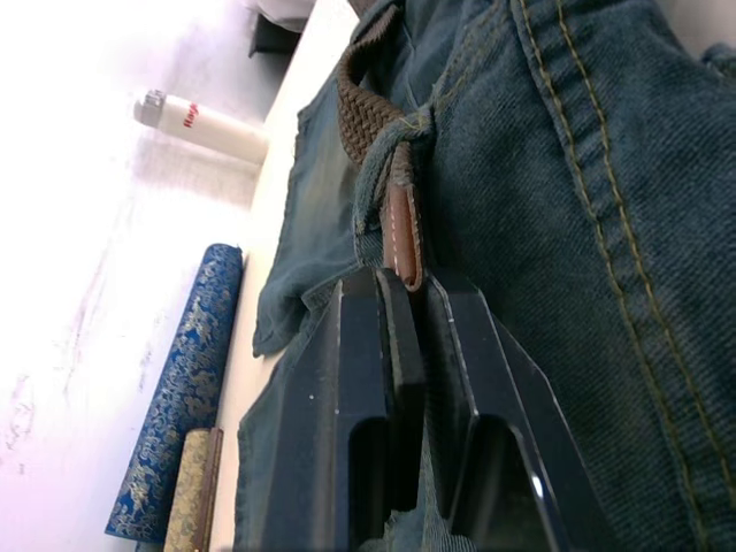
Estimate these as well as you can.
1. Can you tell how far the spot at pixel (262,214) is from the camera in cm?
64.2
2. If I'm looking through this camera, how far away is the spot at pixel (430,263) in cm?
9.0
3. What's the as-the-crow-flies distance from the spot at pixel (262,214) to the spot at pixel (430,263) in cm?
58.1
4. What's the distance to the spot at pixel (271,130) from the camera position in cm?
76.7
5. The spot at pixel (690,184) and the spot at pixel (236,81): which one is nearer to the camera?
spot at pixel (690,184)
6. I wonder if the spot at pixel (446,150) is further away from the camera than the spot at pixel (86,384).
no
